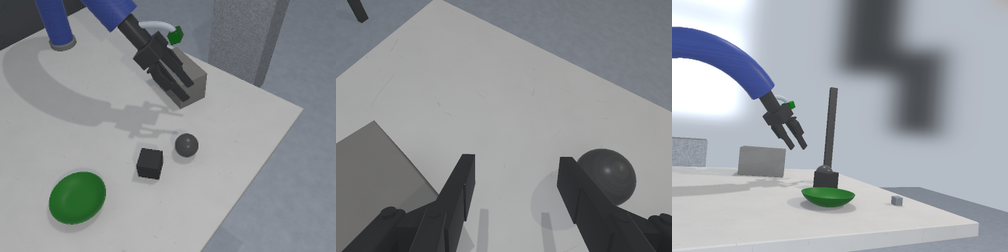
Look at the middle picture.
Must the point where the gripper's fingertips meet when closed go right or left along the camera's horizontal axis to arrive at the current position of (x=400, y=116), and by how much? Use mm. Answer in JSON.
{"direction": "left", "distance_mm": 126}

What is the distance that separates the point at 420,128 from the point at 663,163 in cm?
29.7

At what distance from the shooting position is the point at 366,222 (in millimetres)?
112

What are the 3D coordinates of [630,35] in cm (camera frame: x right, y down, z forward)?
(112.4, -80.8, 184.6)

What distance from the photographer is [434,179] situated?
212 millimetres

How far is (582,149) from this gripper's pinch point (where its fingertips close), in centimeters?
15.4

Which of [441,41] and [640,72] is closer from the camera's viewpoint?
[441,41]

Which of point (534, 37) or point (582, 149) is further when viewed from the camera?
point (534, 37)

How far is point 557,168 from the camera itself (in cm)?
23.6

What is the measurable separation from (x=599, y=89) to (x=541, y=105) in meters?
0.095

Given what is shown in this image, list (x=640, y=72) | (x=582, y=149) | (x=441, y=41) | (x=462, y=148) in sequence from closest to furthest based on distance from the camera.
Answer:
1. (x=462, y=148)
2. (x=582, y=149)
3. (x=441, y=41)
4. (x=640, y=72)

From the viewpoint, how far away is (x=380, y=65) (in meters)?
0.263

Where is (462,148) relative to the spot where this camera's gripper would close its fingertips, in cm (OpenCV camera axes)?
(-5.4, -0.2, 10.7)

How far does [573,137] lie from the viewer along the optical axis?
25.7 centimetres

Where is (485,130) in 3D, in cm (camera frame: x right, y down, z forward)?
(-2.1, 0.5, 24.4)

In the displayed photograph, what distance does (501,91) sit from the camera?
27.2 centimetres

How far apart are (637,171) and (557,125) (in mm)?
109

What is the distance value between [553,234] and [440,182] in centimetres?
12.4

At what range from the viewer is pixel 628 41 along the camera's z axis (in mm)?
1802

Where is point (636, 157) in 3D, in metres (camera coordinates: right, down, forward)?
(0.164, 0.039, 0.257)

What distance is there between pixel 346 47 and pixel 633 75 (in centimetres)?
206.1

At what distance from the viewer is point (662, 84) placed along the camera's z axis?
1628mm

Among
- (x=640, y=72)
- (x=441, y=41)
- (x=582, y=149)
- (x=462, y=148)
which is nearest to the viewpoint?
(x=462, y=148)

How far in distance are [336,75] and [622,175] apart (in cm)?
159.5

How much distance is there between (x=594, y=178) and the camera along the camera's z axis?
188 millimetres
